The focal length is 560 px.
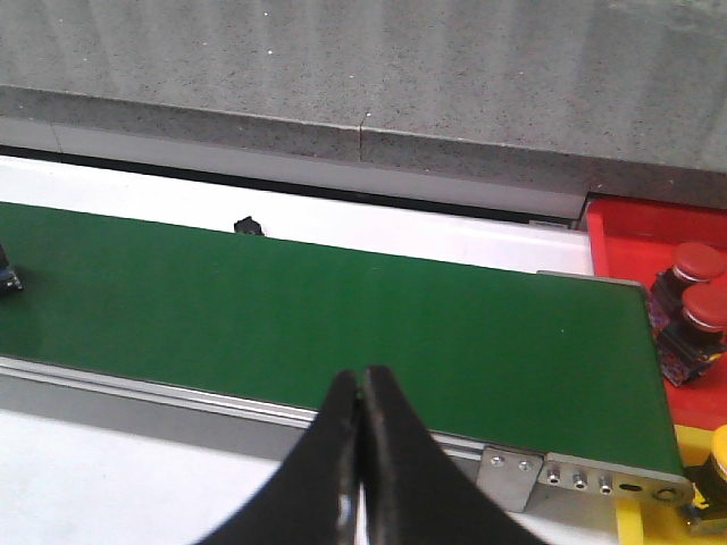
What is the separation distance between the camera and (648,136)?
0.51 meters

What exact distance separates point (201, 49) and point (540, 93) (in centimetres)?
38.1

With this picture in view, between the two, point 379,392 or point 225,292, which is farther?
point 225,292

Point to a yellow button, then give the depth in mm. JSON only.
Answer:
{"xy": [716, 454], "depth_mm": 310}

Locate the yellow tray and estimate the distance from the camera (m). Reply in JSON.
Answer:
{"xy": [643, 520], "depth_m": 0.345}

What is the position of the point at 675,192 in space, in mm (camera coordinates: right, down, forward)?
(274, -58, 490)

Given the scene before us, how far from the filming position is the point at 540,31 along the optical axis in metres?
0.69

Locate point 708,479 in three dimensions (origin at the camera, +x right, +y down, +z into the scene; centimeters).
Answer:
(19.9, 12.6, 32.3)

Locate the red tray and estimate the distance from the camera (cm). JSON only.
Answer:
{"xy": [636, 232], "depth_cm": 53.5}

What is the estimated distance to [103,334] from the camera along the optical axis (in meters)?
0.37

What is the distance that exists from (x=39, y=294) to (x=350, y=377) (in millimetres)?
374

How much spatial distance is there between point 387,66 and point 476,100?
4.62 inches

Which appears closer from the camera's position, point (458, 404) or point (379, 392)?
point (379, 392)

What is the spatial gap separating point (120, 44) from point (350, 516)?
71.4 cm

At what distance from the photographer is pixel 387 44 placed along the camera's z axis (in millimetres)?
661

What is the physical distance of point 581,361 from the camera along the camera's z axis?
1.177 feet

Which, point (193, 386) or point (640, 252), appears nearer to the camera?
point (193, 386)

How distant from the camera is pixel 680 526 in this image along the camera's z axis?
0.34m

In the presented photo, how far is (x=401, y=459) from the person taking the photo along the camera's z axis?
0.259ft

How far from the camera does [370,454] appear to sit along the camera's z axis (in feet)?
0.28
